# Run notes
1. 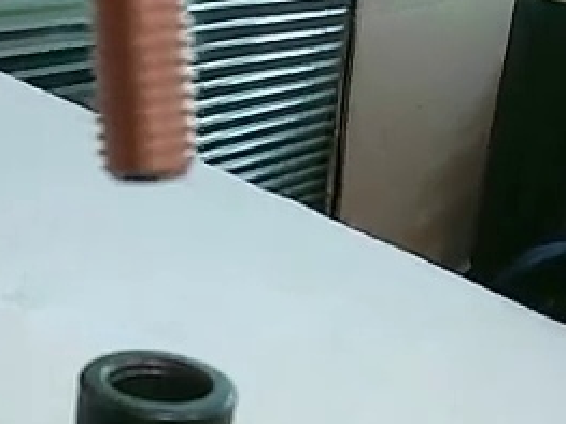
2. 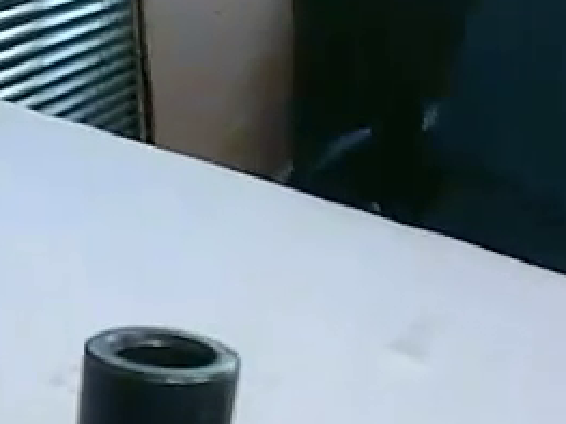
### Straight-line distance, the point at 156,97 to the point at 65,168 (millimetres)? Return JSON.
{"value_mm": 1324}

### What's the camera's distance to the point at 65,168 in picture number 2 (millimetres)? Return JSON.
{"value_mm": 536}

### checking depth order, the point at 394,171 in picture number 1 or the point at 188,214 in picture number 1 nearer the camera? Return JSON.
{"value": "point at 188,214 in picture number 1"}

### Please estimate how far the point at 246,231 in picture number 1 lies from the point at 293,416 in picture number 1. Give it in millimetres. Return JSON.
{"value_mm": 166}

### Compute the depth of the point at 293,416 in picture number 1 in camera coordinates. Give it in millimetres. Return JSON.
{"value_mm": 377}

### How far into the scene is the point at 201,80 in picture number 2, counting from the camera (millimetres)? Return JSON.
{"value_mm": 1972}

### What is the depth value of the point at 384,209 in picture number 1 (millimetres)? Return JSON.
{"value_mm": 2021}

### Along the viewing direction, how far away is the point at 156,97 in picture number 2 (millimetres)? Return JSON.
{"value_mm": 1842}

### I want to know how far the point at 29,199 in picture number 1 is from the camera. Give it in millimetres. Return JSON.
{"value_mm": 523}

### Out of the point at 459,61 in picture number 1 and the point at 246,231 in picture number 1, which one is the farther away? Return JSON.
{"value": "point at 459,61 in picture number 1"}

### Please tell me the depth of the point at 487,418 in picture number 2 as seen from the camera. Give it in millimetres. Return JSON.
{"value_mm": 370}

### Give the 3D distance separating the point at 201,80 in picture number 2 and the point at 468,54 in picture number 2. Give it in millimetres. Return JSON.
{"value_mm": 1395}

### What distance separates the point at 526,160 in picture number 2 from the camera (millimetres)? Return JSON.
{"value_mm": 608}

